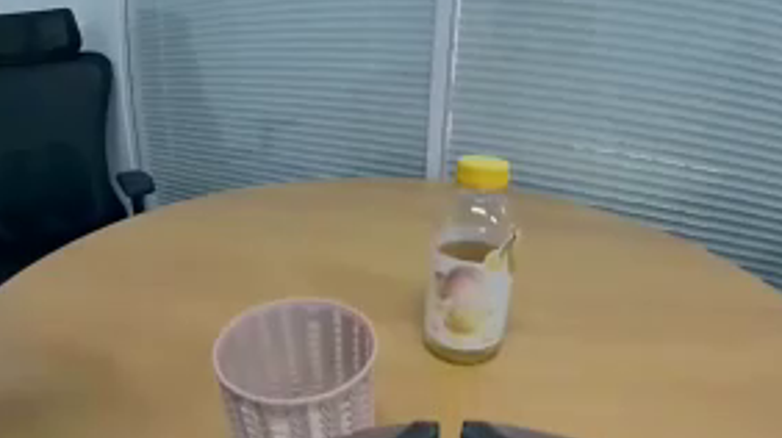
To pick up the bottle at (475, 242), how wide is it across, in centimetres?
6.2 cm
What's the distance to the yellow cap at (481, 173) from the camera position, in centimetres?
30.0 cm
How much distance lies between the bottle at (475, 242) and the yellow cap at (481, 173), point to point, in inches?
2.0 in
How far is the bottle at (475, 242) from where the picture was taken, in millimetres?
309 mm
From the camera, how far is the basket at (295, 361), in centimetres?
25.0 cm
